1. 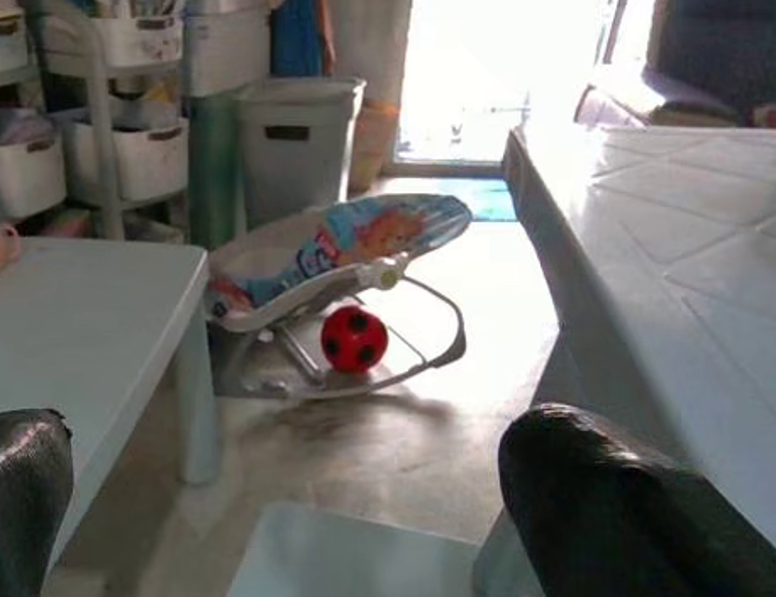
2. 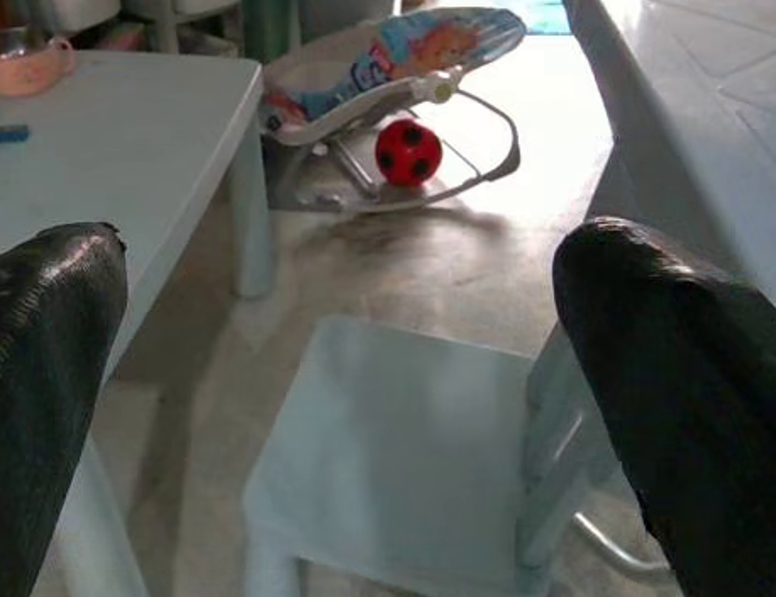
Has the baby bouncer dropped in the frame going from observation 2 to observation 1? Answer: yes
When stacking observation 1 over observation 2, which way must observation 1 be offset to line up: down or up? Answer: up
